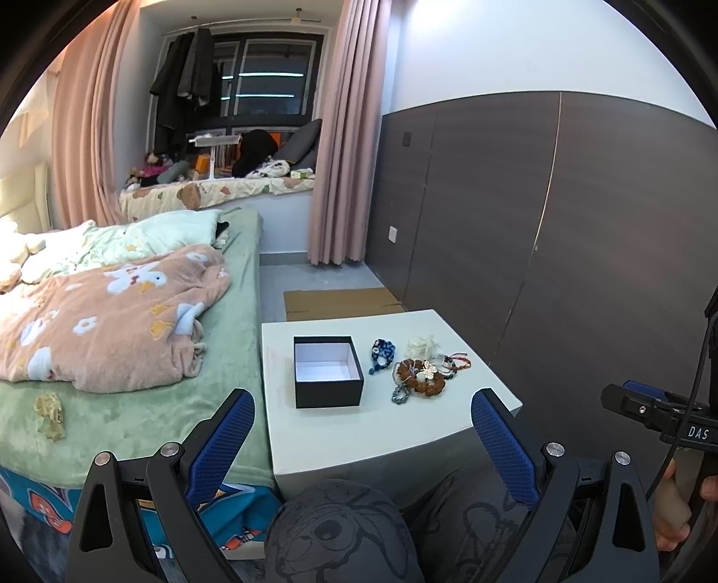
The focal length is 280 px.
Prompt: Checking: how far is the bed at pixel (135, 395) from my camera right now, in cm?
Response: Roughly 34.6 cm from the viewpoint.

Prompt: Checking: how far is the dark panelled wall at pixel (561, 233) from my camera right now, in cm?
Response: Roughly 63.4 cm from the viewpoint.

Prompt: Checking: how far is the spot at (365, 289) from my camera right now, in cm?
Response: Roughly 181.6 cm from the viewpoint.

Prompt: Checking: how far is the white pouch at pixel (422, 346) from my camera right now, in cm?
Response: Roughly 55.7 cm from the viewpoint.

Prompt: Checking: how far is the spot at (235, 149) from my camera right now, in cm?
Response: Roughly 203.7 cm from the viewpoint.

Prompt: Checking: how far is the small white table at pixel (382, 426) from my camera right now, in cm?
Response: Roughly 39.7 cm from the viewpoint.

